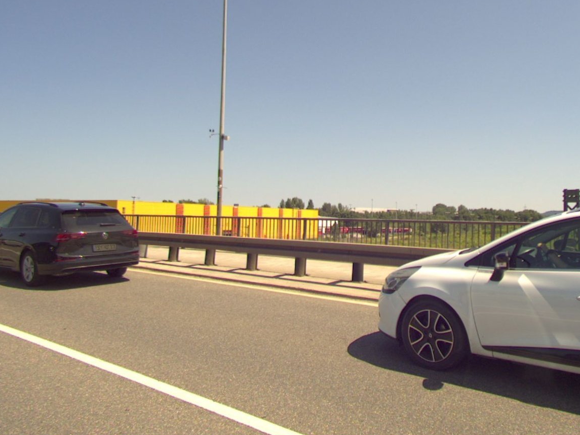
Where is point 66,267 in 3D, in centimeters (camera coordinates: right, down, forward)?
(-351, 76, 844)

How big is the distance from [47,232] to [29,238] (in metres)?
0.41

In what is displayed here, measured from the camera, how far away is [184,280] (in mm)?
9954

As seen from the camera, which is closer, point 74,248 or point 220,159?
point 74,248

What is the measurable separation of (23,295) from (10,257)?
1647 mm

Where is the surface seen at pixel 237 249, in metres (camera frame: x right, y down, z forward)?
(-1.01, 0.61, 10.24)

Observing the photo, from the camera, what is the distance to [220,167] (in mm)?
15657

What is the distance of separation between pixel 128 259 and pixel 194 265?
267cm

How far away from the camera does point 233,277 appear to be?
9.69 meters

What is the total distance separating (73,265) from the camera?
8.51m

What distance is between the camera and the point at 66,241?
28.0 ft

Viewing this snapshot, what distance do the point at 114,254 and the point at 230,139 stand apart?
754cm

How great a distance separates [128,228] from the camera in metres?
9.07

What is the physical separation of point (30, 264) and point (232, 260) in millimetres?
4779

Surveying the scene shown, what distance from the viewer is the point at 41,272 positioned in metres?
8.94

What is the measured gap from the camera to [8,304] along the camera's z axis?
26.1 ft

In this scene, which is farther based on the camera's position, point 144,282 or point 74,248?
point 144,282

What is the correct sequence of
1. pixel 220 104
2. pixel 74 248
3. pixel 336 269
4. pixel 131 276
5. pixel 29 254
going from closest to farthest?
pixel 74 248, pixel 29 254, pixel 131 276, pixel 336 269, pixel 220 104

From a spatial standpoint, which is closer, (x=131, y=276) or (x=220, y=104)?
(x=131, y=276)

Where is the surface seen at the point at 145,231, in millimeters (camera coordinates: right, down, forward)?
(-2521, 224, 9247)

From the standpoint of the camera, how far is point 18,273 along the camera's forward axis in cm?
994

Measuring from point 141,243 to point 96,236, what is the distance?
781mm

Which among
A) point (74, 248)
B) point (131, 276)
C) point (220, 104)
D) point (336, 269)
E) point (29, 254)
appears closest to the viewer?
point (74, 248)
